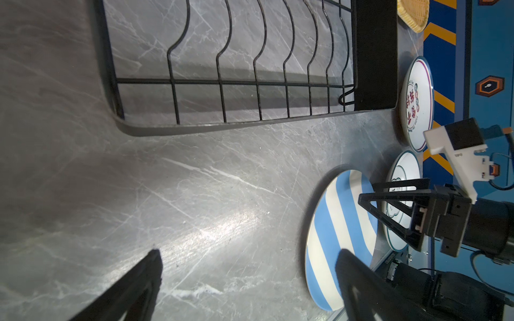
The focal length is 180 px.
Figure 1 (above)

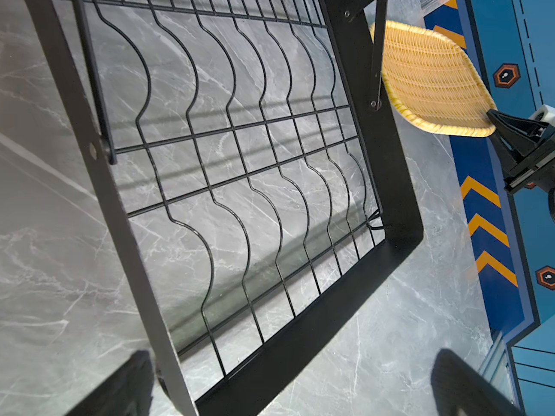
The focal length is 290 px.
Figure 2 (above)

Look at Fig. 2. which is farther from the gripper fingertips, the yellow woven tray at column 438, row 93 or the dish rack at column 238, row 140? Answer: the yellow woven tray
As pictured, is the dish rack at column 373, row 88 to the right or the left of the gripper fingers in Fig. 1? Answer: right
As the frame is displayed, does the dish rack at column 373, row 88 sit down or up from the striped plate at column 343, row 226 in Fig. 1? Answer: up
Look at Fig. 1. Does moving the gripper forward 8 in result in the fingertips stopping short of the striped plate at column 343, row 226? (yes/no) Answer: no
